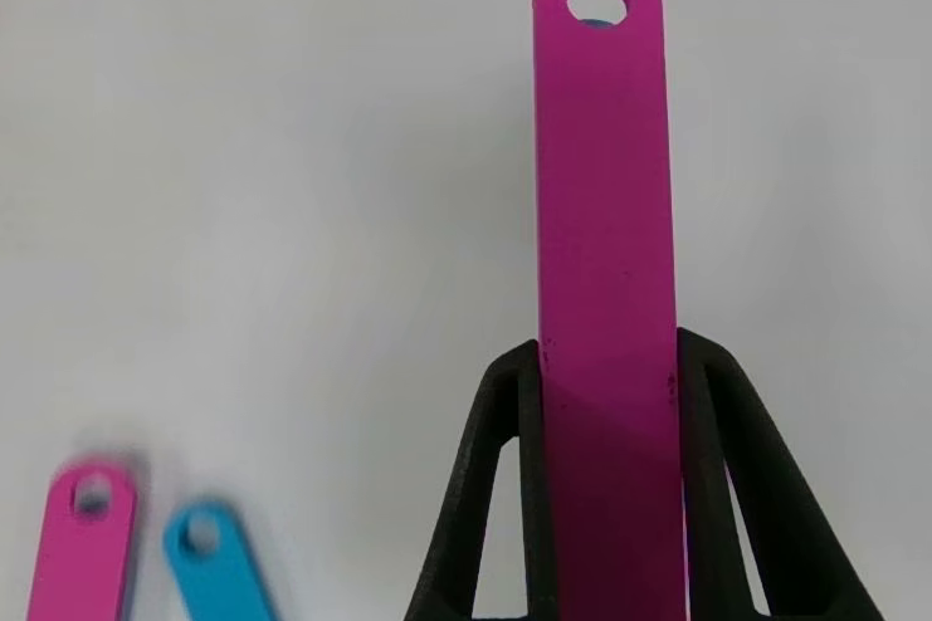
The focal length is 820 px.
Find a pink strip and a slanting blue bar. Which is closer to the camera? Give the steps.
Pink strip: pixel (606, 294), depth: about 12.2 cm
Slanting blue bar: pixel (204, 539), depth: about 21.2 cm
Depths: 12.2 < 21.2
Closer: pink strip
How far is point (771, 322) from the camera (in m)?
0.248
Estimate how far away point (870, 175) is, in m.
0.261
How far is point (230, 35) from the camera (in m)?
0.231
